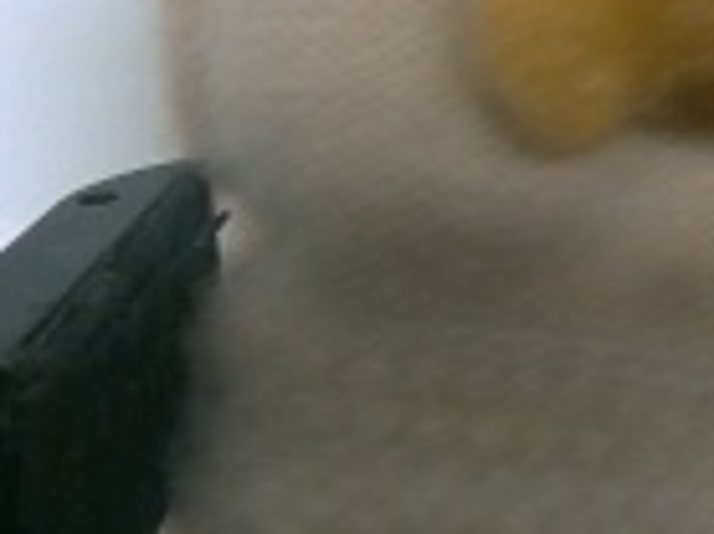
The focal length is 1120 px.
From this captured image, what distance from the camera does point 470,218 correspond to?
72 millimetres

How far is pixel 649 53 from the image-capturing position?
0.237 ft

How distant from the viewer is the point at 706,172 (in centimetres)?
7.3

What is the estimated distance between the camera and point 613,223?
7.1 centimetres

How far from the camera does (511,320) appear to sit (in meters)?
0.076

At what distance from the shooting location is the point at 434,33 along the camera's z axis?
3.04 inches

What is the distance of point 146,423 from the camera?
0.085 metres
